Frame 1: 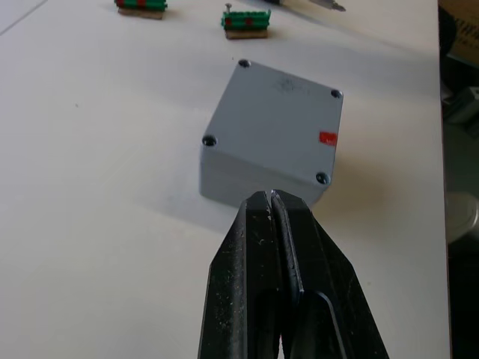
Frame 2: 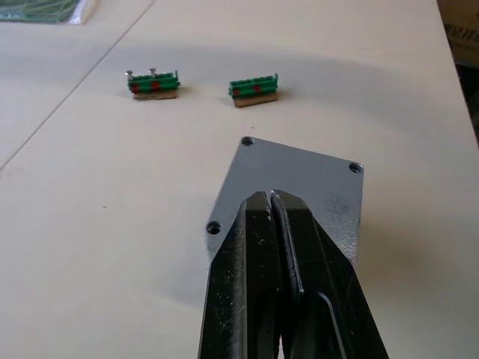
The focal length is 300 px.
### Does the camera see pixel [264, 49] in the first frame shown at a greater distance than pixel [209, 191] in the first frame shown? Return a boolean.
true

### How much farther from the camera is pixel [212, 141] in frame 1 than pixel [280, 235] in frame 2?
8.2 centimetres

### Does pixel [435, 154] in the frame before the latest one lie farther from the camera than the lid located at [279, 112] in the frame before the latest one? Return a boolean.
true

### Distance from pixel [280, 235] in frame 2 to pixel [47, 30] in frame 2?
about 41.7 centimetres

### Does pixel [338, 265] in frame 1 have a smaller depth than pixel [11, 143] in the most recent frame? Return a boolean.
true

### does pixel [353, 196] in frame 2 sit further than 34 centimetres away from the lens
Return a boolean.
false

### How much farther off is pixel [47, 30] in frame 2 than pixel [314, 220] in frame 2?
about 27.7 centimetres

